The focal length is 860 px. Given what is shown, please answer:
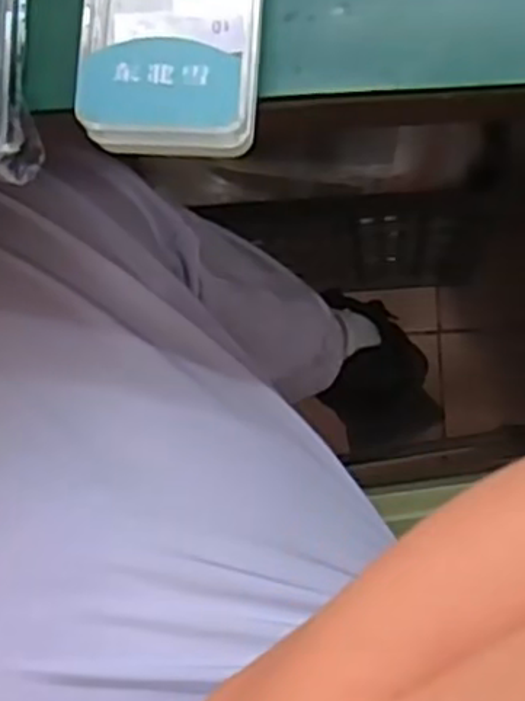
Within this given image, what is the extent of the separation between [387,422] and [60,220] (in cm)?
42.1

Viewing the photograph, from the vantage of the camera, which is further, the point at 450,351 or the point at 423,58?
the point at 450,351

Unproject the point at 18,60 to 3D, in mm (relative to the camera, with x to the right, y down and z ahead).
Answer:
(-84, -100, 312)

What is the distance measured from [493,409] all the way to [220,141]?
731 mm

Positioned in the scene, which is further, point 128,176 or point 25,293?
point 128,176

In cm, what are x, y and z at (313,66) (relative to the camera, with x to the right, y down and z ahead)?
(1.8, -9.8, 30.3)

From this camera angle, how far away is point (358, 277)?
95.2cm

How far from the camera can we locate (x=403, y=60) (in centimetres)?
29.9

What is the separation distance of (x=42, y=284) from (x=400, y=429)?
44.8 centimetres

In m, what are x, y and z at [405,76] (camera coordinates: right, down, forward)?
(0.049, -0.094, 0.298)

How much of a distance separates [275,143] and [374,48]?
475 mm

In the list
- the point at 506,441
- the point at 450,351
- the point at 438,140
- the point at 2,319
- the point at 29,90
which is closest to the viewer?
the point at 29,90

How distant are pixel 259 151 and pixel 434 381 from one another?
333 mm

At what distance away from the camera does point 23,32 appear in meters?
0.315

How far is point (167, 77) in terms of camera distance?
11.33 inches

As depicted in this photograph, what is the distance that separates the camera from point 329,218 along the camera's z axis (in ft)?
2.690

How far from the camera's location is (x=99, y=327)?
406 millimetres

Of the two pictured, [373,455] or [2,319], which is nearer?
[2,319]

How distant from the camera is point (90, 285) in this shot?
1.367ft

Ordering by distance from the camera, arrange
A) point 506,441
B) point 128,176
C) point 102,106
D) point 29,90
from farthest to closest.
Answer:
point 506,441, point 128,176, point 29,90, point 102,106

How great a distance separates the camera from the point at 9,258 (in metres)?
0.419

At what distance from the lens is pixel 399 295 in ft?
3.156
